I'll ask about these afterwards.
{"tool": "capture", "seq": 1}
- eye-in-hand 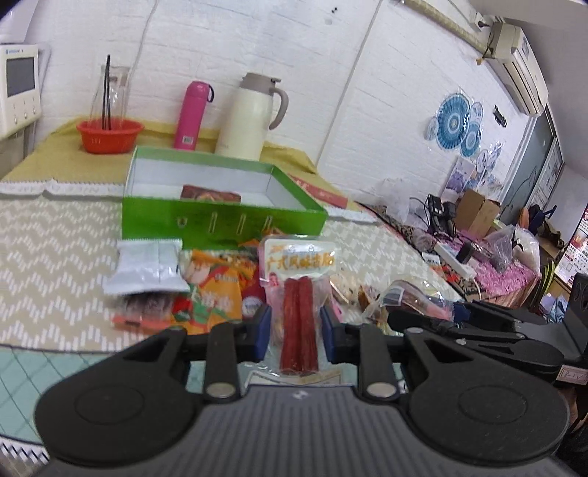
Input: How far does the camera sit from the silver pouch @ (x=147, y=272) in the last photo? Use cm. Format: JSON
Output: {"answer_cm": 21.3}
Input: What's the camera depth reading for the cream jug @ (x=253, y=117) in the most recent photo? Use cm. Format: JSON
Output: {"answer_cm": 65.3}
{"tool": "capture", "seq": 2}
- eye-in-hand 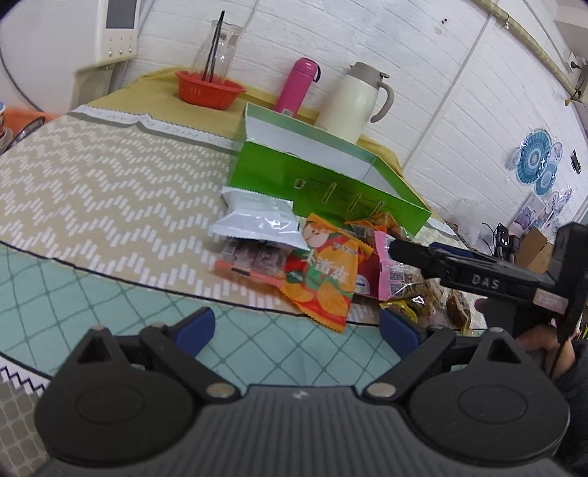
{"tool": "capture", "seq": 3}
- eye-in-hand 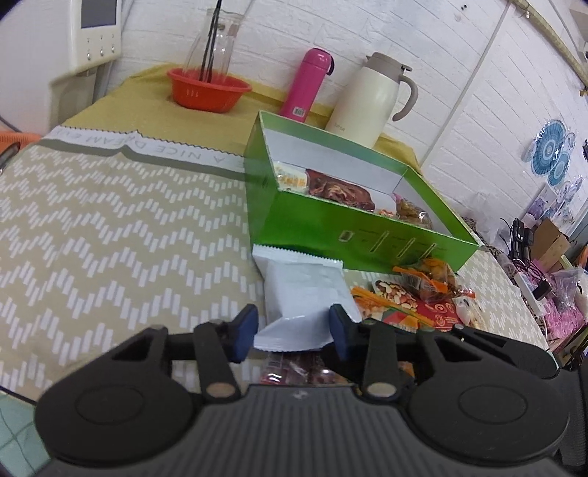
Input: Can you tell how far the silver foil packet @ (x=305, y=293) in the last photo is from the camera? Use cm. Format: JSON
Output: {"answer_cm": 16.6}
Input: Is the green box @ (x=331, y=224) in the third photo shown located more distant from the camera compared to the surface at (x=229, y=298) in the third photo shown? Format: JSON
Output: {"answer": true}
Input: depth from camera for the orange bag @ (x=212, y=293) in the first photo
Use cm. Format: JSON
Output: {"answer_cm": 24.1}
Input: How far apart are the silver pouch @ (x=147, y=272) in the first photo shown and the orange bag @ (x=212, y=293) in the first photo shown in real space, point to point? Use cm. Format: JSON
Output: {"answer_cm": 6.3}
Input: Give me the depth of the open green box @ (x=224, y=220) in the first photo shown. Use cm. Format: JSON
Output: {"answer_cm": 31.9}
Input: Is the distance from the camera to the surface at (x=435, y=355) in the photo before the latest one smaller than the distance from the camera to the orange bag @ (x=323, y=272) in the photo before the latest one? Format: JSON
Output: {"answer": true}
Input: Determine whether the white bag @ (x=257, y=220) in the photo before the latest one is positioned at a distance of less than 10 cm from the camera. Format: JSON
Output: {"answer": false}
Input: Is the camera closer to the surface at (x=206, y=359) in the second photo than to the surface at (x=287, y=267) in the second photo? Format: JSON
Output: {"answer": true}
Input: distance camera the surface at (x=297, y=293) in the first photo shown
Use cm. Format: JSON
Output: {"answer_cm": 16.8}
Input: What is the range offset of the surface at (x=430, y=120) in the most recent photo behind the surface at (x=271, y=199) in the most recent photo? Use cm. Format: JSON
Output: {"answer_cm": 51.8}
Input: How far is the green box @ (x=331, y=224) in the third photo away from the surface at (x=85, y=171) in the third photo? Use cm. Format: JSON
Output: {"answer_cm": 25.9}
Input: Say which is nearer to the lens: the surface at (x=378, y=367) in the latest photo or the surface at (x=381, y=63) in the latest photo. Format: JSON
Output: {"answer": "surface at (x=378, y=367) in the latest photo"}
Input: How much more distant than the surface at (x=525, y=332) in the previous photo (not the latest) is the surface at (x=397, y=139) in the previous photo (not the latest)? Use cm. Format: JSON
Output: {"answer_cm": 67.2}
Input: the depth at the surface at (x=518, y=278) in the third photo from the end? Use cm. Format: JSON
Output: {"answer_cm": 110.9}
